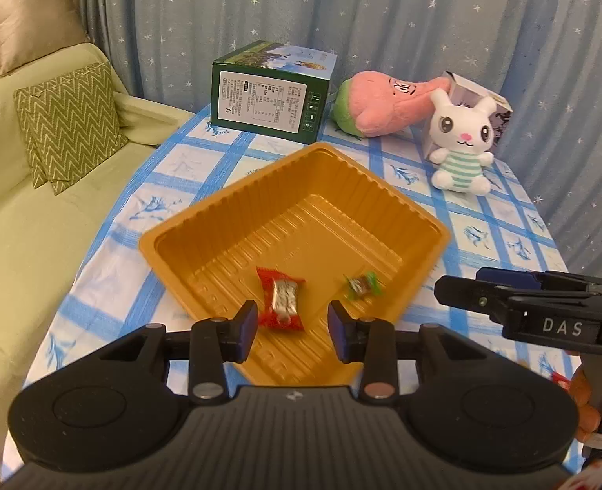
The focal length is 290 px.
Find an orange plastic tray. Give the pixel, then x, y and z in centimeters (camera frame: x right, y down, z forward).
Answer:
[380, 191], at (9.9, -6.6, 35.1)

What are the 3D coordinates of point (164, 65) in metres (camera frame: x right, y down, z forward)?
(-0.536, -0.704, 0.906)

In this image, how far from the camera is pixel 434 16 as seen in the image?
20.34 inches

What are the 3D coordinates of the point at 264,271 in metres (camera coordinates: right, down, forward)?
(-0.037, 0.027, 0.302)

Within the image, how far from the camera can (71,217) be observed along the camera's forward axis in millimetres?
703

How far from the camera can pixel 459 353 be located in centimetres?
7.9

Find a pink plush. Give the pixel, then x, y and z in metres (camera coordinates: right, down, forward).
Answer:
[384,101], at (0.157, -0.264, 0.481)

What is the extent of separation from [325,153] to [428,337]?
32.7 centimetres

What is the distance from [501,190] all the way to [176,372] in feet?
2.298

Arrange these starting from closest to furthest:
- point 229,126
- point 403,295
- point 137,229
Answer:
point 403,295
point 137,229
point 229,126

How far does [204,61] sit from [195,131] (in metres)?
0.602

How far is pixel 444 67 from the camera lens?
1.827 ft

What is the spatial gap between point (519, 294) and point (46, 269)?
37.14 inches

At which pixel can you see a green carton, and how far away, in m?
(270, 97), 0.447 m

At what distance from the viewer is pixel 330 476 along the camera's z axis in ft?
0.125

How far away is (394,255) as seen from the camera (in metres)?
0.366

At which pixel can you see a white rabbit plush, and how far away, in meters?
(462, 144), 0.430 meters

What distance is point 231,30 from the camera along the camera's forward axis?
0.727m

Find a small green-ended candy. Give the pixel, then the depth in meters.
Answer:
(362, 286), 0.314 meters

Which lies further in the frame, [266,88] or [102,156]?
[102,156]

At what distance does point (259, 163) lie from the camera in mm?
443

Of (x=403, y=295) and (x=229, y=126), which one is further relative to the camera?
(x=229, y=126)
